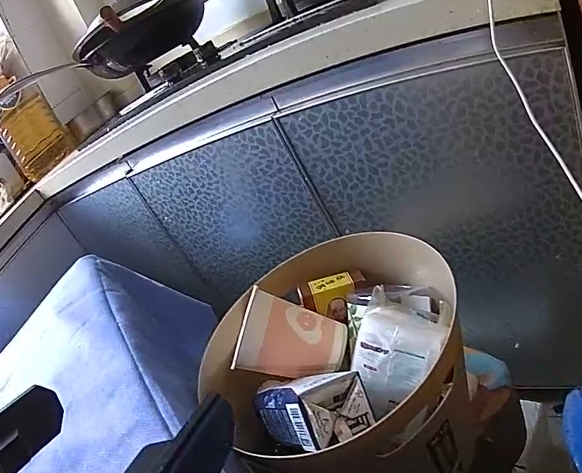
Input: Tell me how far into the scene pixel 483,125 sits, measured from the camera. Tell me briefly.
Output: I'd say 462 millimetres.
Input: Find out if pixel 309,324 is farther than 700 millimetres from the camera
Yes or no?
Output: No
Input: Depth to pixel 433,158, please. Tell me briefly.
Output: The depth is 519 millimetres.
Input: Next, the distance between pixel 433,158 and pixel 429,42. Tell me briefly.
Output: ~147 millimetres
